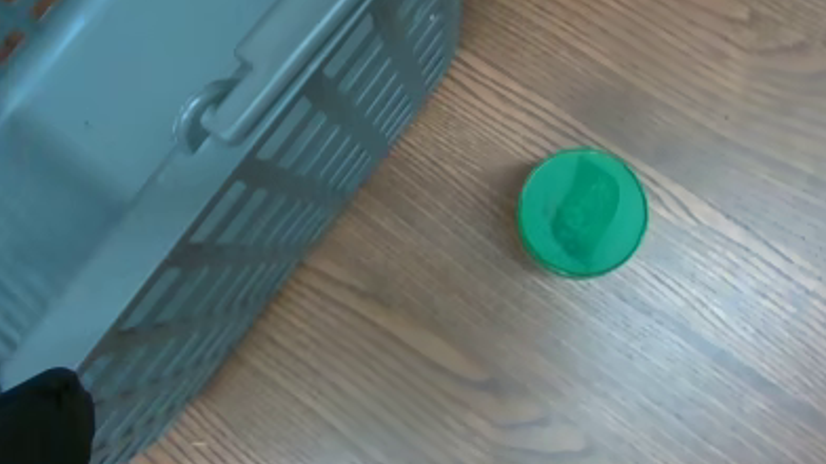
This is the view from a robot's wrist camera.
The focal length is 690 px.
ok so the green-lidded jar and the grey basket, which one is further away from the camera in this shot The grey basket
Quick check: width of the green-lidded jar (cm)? 6.6 cm
